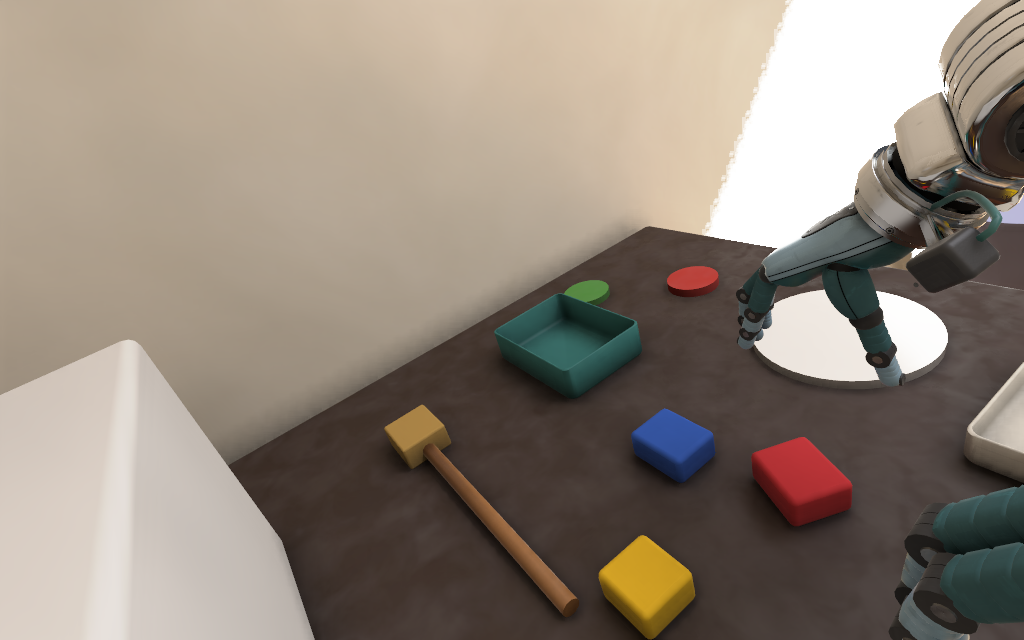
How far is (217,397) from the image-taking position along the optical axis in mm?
698

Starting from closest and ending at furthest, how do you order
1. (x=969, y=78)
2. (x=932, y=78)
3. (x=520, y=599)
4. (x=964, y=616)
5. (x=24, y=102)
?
(x=964, y=616)
(x=969, y=78)
(x=520, y=599)
(x=24, y=102)
(x=932, y=78)

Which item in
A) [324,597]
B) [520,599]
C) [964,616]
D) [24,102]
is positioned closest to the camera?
[964,616]

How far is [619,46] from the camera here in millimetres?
894

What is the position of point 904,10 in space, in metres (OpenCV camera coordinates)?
(0.975, -0.769, 1.330)

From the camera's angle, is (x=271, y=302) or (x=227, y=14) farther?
(x=271, y=302)

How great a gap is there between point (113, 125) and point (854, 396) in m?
0.802

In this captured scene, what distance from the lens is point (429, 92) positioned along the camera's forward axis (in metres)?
0.742

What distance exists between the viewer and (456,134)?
2.557ft

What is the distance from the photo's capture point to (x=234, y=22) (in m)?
0.601

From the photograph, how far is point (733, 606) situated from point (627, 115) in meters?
0.799

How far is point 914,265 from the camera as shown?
236mm

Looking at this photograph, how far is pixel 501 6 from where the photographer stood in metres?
0.765

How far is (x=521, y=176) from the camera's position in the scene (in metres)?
0.858

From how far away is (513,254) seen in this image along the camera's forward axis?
890 mm

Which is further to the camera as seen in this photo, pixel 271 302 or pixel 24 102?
pixel 271 302

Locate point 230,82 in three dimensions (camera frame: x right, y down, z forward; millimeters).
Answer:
(-323, -273, 614)

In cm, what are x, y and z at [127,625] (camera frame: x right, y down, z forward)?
(-12.9, 10.3, 18.0)

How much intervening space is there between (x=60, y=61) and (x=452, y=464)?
564 millimetres

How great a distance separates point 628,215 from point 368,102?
51.8 cm

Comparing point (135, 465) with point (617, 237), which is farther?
point (617, 237)

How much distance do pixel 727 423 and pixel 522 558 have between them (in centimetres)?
24.0

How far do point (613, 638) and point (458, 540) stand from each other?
16.7 cm
